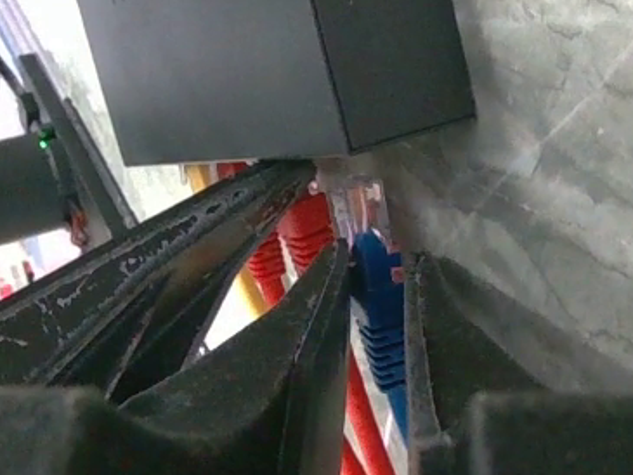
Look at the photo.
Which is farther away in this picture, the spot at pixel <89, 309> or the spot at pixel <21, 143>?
the spot at pixel <21, 143>

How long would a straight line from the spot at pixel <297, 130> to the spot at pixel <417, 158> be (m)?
0.028 meters

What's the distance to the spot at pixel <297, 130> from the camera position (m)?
0.126 meters

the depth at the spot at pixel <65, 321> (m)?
0.129 meters

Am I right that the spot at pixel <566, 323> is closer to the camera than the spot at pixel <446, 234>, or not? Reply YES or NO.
YES

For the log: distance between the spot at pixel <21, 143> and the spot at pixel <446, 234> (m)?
0.388 meters

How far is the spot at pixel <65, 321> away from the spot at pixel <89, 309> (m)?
0.004 meters

